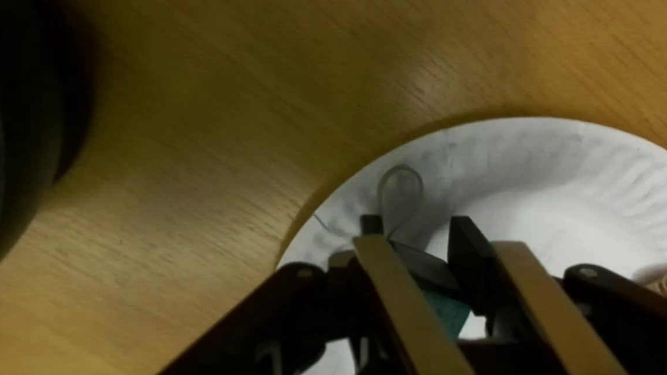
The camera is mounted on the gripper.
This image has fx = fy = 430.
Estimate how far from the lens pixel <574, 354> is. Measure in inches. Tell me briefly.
The depth of pixel <574, 354> is 3 inches.
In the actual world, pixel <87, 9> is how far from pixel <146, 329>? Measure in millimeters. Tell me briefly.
Pixel <87, 9> and pixel <146, 329> sit about 150 millimeters from each other.
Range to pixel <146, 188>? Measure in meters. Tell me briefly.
Measured from the camera, pixel <146, 188> is 0.19 meters away.
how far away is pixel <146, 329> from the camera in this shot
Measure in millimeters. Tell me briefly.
The estimated depth of pixel <146, 329> from the camera is 217 millimeters.
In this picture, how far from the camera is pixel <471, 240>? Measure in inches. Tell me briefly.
The depth of pixel <471, 240> is 6 inches.
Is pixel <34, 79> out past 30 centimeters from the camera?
no
